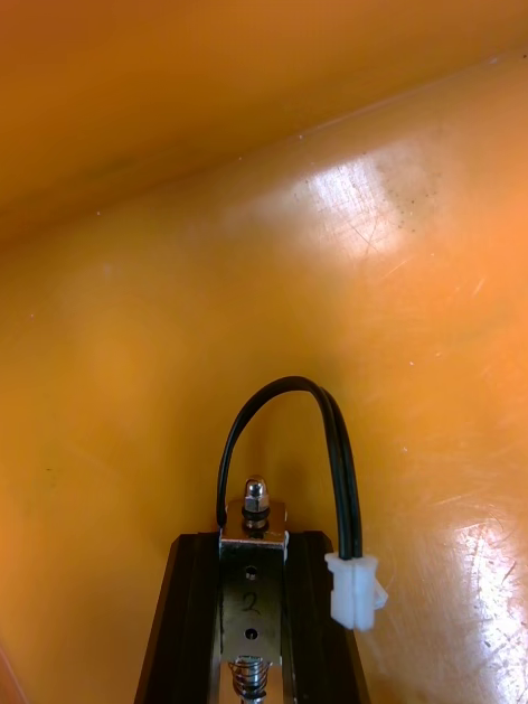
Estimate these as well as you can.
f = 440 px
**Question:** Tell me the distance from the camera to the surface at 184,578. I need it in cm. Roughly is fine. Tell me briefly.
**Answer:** Looks like 8 centimetres.

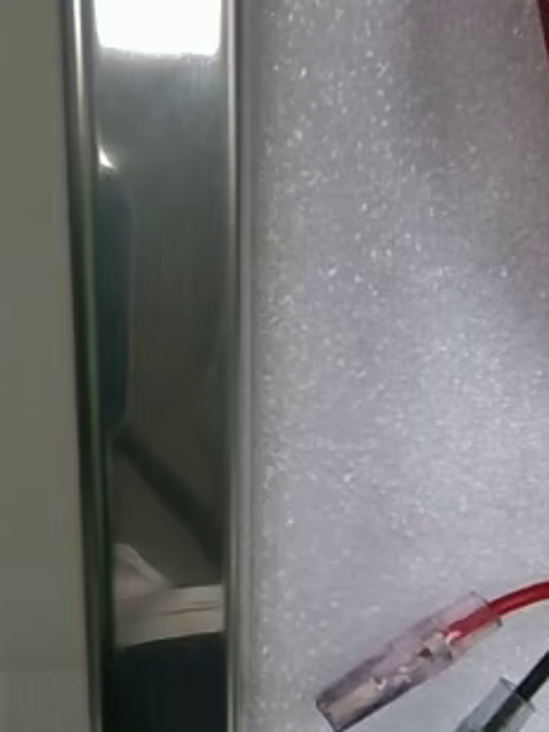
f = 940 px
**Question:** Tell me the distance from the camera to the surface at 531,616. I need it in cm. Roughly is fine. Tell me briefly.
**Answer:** Looks like 14 centimetres.

